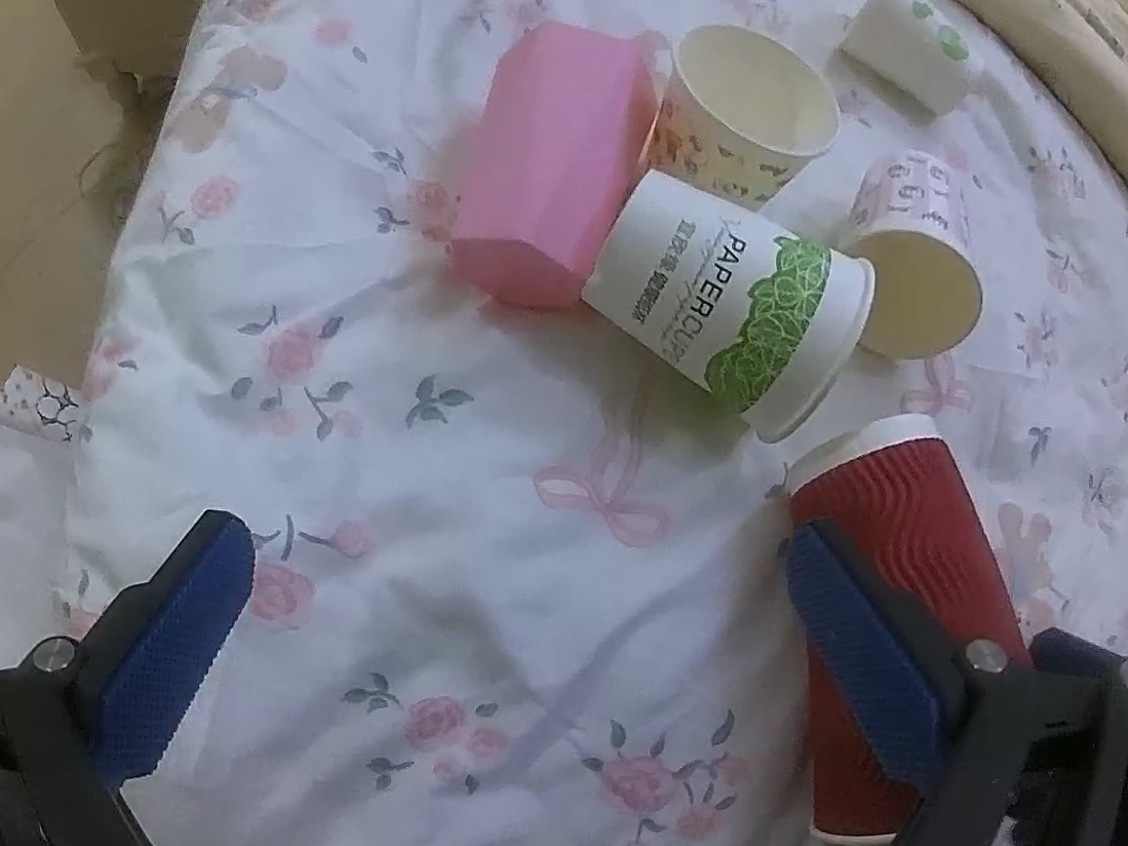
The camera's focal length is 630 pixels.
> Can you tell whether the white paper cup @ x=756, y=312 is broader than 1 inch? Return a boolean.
True
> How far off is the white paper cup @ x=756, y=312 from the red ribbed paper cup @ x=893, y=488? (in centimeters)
7.0 centimeters.
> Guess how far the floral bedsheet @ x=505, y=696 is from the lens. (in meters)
0.175 meters.
